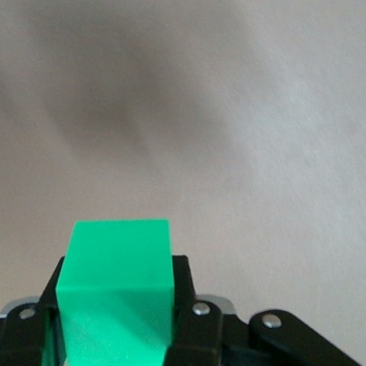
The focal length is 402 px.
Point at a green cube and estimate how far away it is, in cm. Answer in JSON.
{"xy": [118, 293], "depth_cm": 11.2}
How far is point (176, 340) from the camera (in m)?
0.097
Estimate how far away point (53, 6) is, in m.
0.255
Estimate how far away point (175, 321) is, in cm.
11.6
